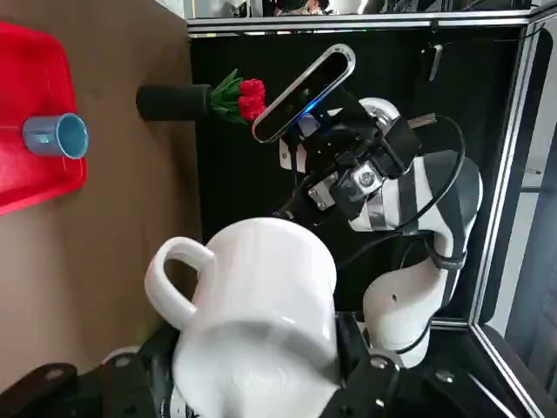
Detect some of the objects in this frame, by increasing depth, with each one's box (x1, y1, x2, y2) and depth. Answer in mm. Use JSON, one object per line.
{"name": "red plastic tray", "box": [0, 22, 86, 214], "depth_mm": 571}
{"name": "blue cup", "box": [23, 113, 89, 159], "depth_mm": 580}
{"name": "red flower", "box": [239, 79, 265, 97], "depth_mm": 857}
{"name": "red flower", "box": [238, 95, 266, 121], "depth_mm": 867}
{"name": "black vase", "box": [136, 84, 212, 121], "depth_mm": 896}

